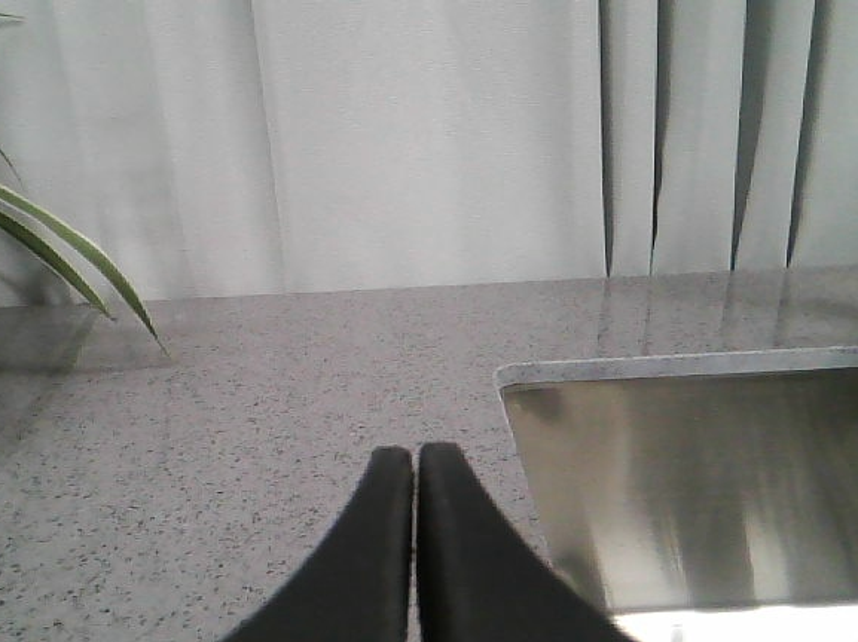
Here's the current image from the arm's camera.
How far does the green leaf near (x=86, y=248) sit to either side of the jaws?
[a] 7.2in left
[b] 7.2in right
[a]
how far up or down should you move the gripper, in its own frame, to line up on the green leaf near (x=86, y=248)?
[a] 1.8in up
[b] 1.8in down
[b]
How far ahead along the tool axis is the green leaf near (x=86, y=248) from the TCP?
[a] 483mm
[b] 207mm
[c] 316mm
[c]
